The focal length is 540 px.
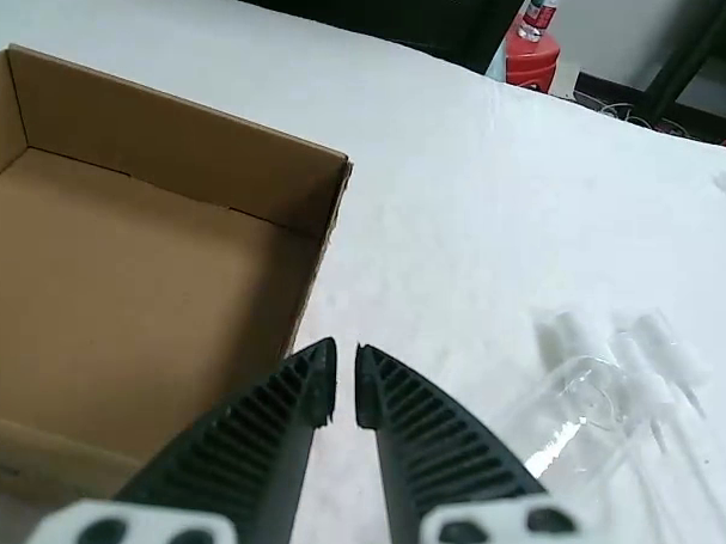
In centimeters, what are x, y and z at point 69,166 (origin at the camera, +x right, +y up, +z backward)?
(-14.2, 5.1, -26.7)

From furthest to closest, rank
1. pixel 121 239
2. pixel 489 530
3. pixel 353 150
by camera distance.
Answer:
pixel 353 150
pixel 121 239
pixel 489 530

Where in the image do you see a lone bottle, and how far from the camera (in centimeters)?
(556,409), 23.8 centimeters

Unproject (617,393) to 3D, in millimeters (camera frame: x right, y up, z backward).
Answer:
(114, -55, -239)

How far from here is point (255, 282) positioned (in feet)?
0.81

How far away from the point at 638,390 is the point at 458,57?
19.25 inches

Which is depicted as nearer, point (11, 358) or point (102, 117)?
point (11, 358)

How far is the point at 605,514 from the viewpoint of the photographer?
21.3cm

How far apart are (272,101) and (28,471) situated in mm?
252

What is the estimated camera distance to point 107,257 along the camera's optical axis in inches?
9.35

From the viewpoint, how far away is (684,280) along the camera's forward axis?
12.73 inches

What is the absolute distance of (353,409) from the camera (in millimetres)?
217

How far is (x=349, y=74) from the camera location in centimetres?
38.5

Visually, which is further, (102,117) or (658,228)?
(658,228)

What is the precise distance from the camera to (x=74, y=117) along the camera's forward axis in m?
0.25

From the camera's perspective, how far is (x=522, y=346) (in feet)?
0.85

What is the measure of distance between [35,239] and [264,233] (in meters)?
0.10

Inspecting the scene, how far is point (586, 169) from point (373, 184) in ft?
0.54
